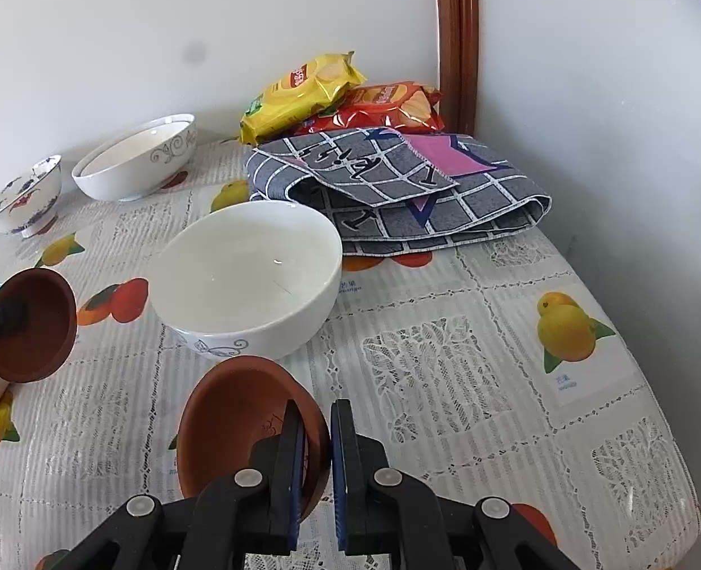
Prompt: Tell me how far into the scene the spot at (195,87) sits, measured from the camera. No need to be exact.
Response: Somewhere near 46 cm.

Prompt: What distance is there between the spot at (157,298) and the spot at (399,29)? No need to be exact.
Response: About 58 cm.

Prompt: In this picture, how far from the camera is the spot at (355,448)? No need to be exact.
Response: Depth: 9 cm.

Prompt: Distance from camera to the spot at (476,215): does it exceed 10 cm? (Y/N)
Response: Y

